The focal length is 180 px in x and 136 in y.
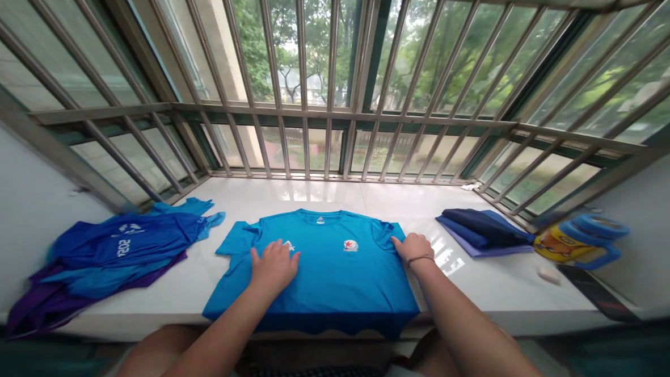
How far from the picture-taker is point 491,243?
599 mm

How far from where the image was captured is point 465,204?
0.90m

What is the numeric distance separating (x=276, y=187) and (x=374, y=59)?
0.86 meters

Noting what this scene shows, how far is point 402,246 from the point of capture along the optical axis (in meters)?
0.53

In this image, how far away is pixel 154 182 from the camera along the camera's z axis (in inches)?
65.46

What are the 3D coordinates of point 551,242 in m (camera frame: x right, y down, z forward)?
(0.704, 0.229, 0.565)

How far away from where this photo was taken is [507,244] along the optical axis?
0.60 meters

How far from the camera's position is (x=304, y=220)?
68.8cm

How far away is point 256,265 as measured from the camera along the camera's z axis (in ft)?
1.52

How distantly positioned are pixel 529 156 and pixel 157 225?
1.42 m

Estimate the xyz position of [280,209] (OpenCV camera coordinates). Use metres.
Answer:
(-0.327, 0.163, 1.081)

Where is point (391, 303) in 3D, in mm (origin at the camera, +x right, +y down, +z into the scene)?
(138, 367, 442)

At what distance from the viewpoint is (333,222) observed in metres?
0.69

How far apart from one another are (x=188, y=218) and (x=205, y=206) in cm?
8.9

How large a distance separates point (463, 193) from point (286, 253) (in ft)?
3.16

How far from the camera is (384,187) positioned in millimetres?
1010
